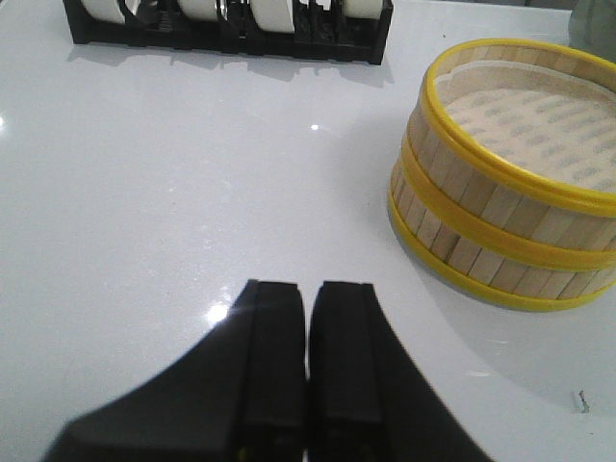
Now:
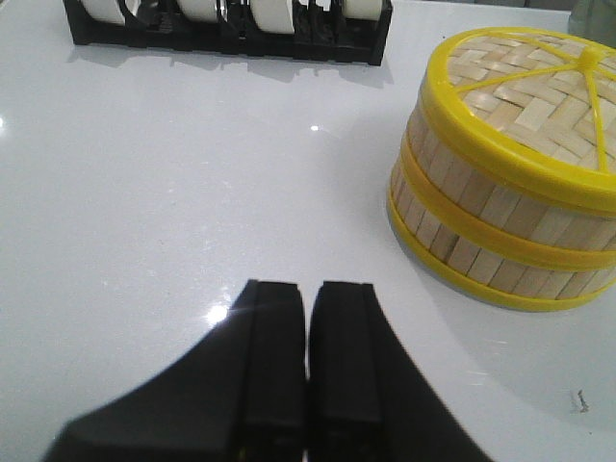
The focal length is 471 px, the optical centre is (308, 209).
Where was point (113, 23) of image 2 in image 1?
[112, 22]
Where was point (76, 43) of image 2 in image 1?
[75, 42]
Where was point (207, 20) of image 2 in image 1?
[207, 19]
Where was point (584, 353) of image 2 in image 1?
[585, 353]
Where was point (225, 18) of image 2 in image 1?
[225, 17]
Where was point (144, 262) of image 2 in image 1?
[144, 262]
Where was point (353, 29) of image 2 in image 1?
[354, 28]
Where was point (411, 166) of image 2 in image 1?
[412, 166]
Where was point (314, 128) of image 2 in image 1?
[314, 127]
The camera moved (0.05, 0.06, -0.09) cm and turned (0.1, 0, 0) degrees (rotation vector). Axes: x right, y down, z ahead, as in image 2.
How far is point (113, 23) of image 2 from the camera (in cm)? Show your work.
Match in image 1: (112, 22)
Lens distortion: small
Without the rotation = (112, 22) rotated by (-0.1, 0, 0) degrees = (112, 23)
Parallax in x = 112 − 113 = -1 px, too small to triangulate
Estimated depth ≈ 60.1 cm
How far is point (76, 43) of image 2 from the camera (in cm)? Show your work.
Match in image 1: (75, 42)
Lens distortion: small
Without the rotation = (75, 42) rotated by (-0.1, 0, 0) degrees = (75, 43)
Parallax in x = 75 − 76 = -1 px, too small to triangulate
Estimated depth ≈ 60.7 cm
